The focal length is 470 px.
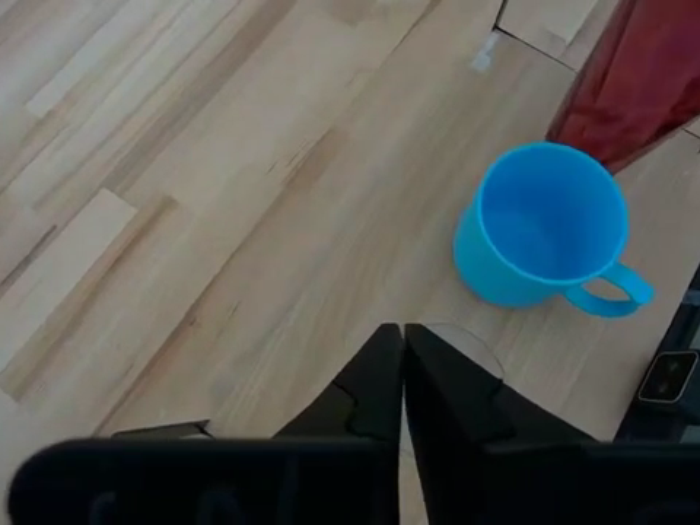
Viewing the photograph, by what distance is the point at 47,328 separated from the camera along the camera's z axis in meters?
0.39

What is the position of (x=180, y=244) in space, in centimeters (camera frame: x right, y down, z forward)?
(-14.6, -1.6, 41.0)

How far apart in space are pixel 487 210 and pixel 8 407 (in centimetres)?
40.2

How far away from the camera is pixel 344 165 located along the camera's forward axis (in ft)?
1.41

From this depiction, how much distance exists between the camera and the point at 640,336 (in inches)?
15.17

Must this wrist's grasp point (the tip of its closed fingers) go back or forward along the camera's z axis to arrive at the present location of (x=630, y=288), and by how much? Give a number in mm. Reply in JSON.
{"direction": "forward", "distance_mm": 161}

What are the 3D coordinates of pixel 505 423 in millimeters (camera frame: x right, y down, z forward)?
(20, 21, 61)

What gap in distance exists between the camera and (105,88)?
455 mm

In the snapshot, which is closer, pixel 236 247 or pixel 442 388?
pixel 442 388

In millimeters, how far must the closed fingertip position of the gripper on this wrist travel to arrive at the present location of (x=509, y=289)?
208

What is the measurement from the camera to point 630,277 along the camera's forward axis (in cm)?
27.2

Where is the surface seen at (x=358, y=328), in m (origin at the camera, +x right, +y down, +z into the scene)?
(0.006, 0.048, 0.345)

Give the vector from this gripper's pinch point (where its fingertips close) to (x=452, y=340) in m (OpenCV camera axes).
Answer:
(0.063, 0.037, 0.234)

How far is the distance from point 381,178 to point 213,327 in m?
0.19

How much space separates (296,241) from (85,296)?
7.20 inches

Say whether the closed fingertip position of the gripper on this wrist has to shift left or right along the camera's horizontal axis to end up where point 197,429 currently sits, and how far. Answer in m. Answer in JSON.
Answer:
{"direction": "left", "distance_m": 0.117}

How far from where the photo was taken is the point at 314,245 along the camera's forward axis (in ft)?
1.34

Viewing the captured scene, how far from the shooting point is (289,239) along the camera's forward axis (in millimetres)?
410

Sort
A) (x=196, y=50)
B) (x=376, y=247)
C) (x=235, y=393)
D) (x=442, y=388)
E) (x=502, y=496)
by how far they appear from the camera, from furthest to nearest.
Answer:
(x=196, y=50) > (x=376, y=247) > (x=235, y=393) > (x=442, y=388) > (x=502, y=496)

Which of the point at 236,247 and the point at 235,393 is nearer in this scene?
the point at 235,393

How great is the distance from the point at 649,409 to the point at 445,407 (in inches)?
14.38

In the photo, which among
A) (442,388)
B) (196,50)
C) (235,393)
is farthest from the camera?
(196,50)

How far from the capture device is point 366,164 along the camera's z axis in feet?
1.41

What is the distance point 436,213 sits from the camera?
1.211 feet

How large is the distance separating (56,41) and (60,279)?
0.25 metres

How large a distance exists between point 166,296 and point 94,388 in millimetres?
90

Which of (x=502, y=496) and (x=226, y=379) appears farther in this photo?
(x=226, y=379)
